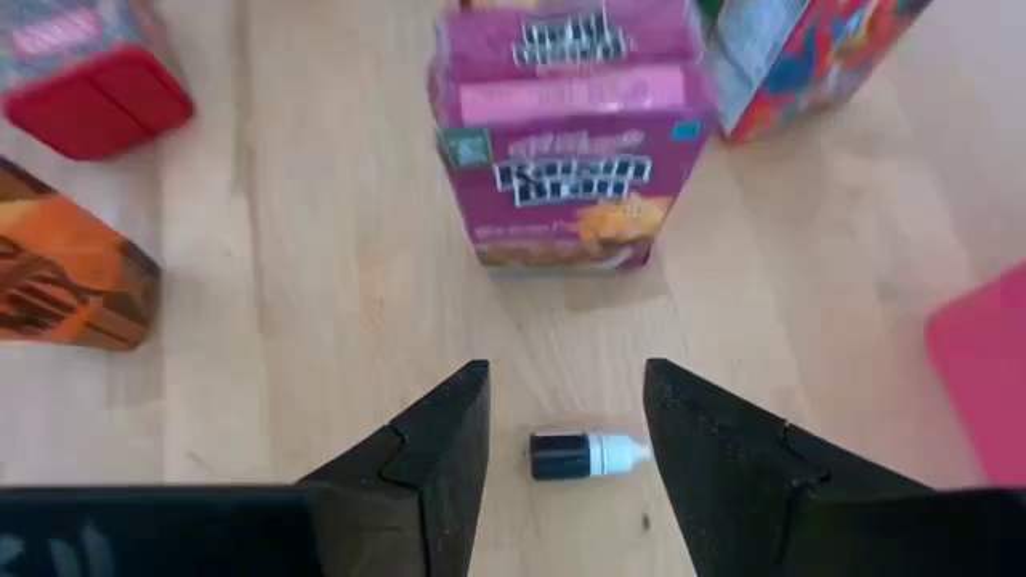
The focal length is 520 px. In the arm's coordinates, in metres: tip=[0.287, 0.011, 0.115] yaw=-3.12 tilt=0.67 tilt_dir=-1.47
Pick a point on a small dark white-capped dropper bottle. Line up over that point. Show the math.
Small dark white-capped dropper bottle: at (571, 455)
Going straight down, the gripper lands at: (557, 418)
Gap right in the image: about 0.005 m
Gap up in the image: about -0.016 m
Image right, in the arm's axes = (cos(yaw), sin(yaw)) = (cos(-3.12), sin(-3.12)) = (-1.000, -0.022)
Image up, in the arm's axes = (-sin(yaw), cos(yaw)) = (0.022, -1.000)
Move = gap right * image right + gap up * image up = 0.005 * (-1.000, -0.022) + (-0.016) * (0.022, -1.000) = (-0.005, 0.016) m
New position = tip + move = (0.287, 0.011) + (-0.005, 0.016) = (0.282, 0.027) m
Length of the move = sqrt((-0.005)^2 + 0.016^2) = 0.017 m
Already lined up (within 0.02 m)? 0.017 < 0.02, so yes
